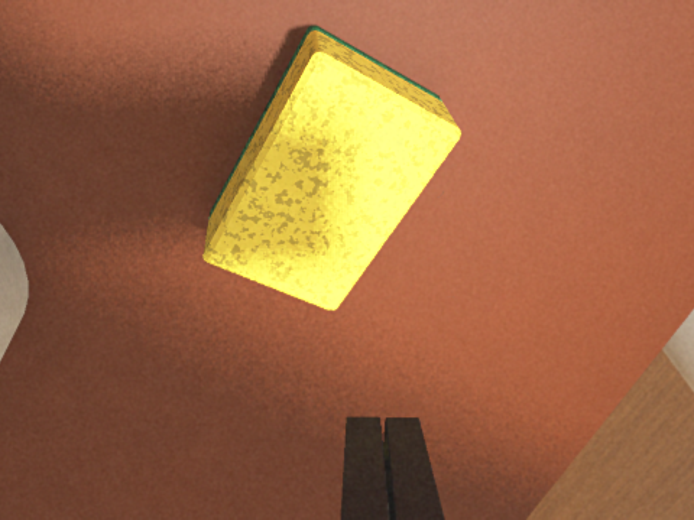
The picture puts the spot at (341, 132) at a depth of twenty centimetres.
The depth at the spot at (486, 143) is twenty-five centimetres.
The sponge @ (327, 172) is at a depth of twenty-one centimetres.
